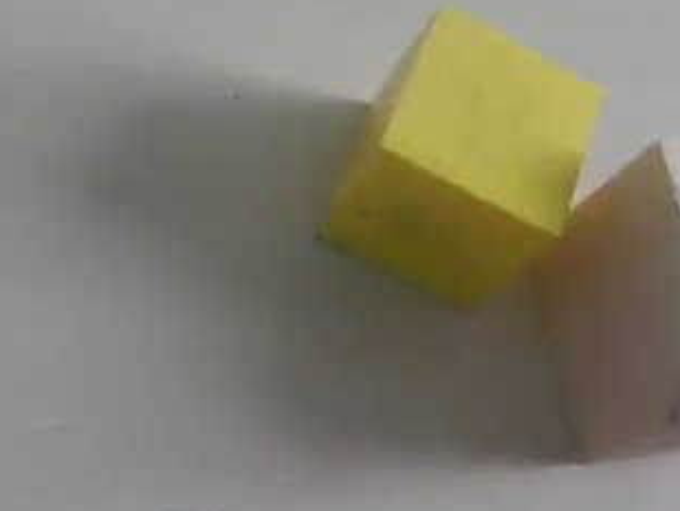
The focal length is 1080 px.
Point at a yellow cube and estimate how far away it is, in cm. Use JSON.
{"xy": [456, 188], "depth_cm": 31.2}
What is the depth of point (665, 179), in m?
0.320
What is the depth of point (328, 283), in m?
0.354
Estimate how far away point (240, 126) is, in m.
0.365
